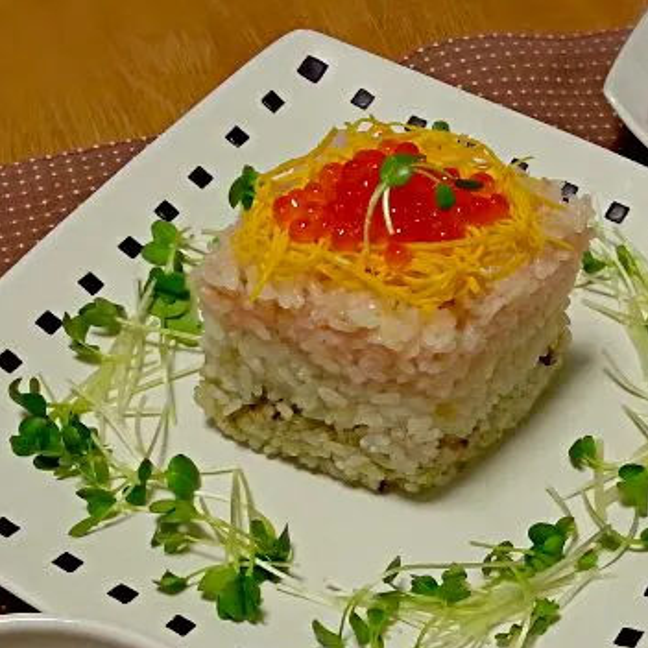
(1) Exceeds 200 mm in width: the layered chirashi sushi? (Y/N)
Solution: N
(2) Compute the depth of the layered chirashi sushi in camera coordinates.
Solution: 469 mm
